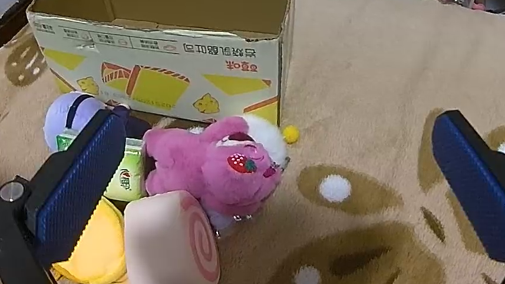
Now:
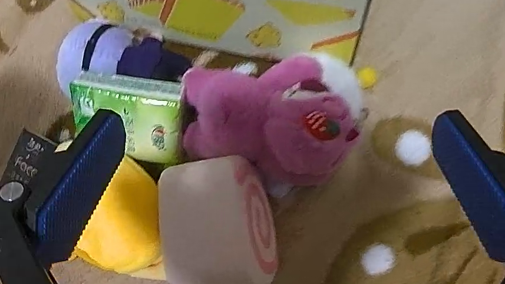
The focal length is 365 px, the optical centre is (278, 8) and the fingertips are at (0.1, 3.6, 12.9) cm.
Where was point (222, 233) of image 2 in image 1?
[171, 246]
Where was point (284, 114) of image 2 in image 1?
[216, 157]
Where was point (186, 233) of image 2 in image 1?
[144, 247]
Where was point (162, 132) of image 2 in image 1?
[127, 175]
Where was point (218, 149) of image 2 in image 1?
[169, 188]
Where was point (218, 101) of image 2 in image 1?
[168, 150]
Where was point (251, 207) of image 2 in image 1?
[195, 229]
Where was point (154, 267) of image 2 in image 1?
[120, 283]
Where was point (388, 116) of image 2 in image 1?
[311, 165]
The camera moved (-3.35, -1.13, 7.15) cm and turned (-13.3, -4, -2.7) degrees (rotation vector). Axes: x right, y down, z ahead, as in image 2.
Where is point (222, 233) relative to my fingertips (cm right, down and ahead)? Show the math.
Match in image 1: (171, 246)
Lens distortion: too large to triangulate
Depth by eye ~ 15.7 cm
Right of the camera ~ -2.8 cm
Down from the camera ~ 11.4 cm
Offset = (right, down, depth) - fingertips = (-2.8, 11.4, 15.7) - (0.1, 3.6, 12.9) = (-2.9, 7.8, 2.8) cm
Between the fingers? no
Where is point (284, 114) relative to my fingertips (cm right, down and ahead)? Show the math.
Match in image 1: (216, 157)
Lens distortion: too large to triangulate
Depth by eye ~ 19.0 cm
Right of the camera ~ 0.3 cm
Down from the camera ~ 5.7 cm
Offset = (right, down, depth) - fingertips = (0.3, 5.7, 19.0) - (0.1, 3.6, 12.9) = (0.2, 2.1, 6.1) cm
Between the fingers? no
